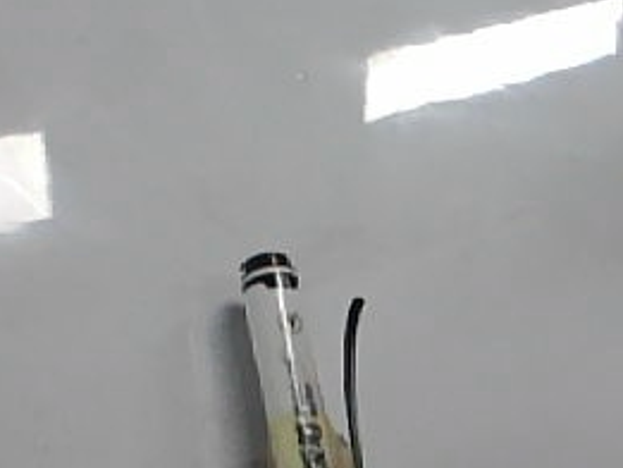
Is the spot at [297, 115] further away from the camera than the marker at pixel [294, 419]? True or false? true
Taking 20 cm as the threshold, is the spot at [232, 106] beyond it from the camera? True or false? true
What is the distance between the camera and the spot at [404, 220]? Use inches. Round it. 15
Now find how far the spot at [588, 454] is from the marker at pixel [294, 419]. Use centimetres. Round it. 12
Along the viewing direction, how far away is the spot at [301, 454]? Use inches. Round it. 12
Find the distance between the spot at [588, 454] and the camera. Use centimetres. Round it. 37
